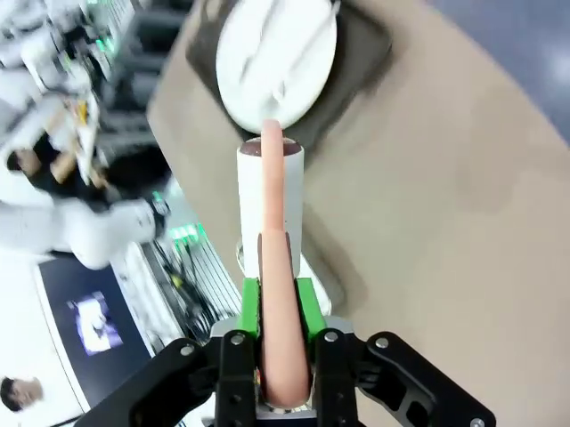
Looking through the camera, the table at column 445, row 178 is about 35.8 centimeters away.
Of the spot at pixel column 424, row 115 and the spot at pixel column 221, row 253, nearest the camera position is the spot at pixel column 424, row 115.
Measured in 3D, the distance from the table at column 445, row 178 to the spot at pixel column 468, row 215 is 5.3 centimeters.
